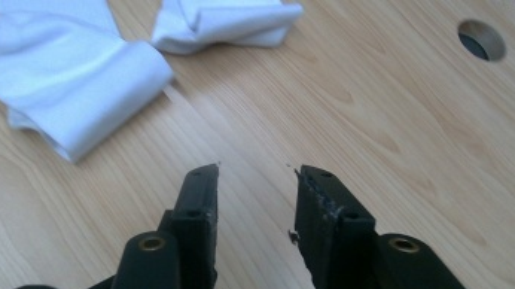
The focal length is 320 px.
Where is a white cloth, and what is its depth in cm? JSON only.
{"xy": [197, 23], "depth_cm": 21.6}
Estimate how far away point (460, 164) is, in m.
0.242
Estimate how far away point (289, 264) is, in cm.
19.3
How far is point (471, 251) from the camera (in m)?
0.218
